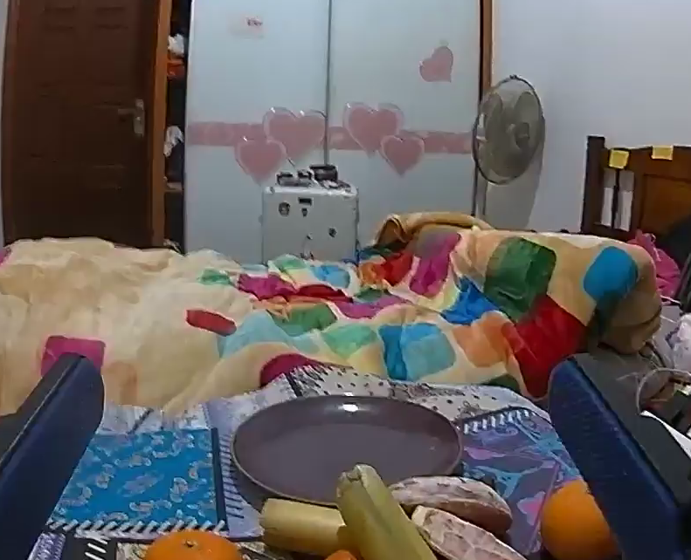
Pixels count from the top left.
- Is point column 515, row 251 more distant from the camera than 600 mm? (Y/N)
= Y
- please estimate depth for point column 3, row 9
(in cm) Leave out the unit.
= 217.1
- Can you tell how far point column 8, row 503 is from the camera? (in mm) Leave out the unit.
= 69
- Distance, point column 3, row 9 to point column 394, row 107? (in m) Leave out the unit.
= 2.159
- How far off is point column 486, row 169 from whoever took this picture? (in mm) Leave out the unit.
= 1991
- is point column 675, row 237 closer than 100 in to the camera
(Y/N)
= Y
